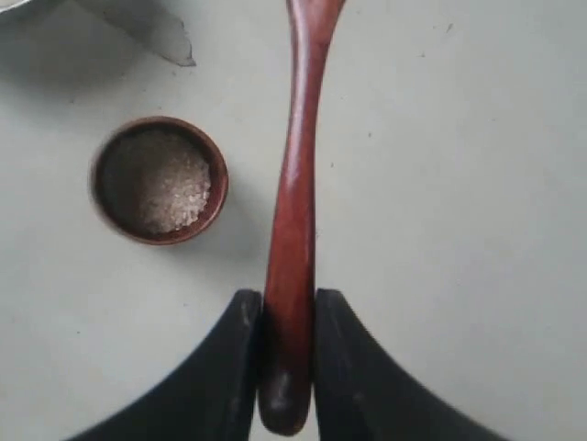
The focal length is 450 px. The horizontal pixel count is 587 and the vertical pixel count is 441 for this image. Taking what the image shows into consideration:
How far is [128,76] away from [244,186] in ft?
0.341

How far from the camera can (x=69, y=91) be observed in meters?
0.285

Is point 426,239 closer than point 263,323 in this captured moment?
No

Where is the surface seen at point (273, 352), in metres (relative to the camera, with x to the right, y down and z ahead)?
(-0.004, 0.036, 0.108)

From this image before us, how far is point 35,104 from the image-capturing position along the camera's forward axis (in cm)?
27.8

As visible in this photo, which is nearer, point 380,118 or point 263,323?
point 263,323

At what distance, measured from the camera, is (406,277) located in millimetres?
366

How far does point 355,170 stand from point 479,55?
0.152 metres

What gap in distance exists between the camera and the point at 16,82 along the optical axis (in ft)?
0.903

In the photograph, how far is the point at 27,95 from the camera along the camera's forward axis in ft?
0.910

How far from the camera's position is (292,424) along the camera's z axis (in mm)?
108

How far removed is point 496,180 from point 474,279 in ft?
0.287

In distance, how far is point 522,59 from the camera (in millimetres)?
400

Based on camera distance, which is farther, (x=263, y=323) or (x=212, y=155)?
(x=212, y=155)

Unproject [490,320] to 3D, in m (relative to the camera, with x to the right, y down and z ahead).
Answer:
(0.171, 0.102, 0.395)

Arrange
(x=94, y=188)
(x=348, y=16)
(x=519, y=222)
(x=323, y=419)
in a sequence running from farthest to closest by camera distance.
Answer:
(x=519, y=222)
(x=348, y=16)
(x=94, y=188)
(x=323, y=419)

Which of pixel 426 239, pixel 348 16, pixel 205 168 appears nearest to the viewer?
pixel 205 168

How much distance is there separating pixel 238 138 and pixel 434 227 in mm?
177

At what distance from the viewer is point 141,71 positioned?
29.8 cm

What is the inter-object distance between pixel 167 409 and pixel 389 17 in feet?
1.159

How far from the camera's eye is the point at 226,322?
96 mm

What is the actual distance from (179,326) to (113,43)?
19.0 centimetres

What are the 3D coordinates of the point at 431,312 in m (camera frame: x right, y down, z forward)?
(0.115, 0.091, 0.375)
